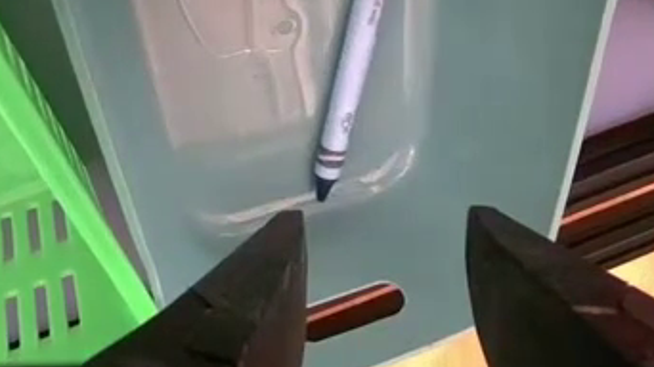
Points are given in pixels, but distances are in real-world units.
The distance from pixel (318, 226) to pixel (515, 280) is 12.2cm.
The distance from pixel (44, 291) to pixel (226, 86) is 6.9cm.
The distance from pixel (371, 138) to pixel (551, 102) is 6.3cm.
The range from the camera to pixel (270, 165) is 19.2cm.
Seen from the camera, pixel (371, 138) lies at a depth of 19.5cm.
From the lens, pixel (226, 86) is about 16.9cm away.
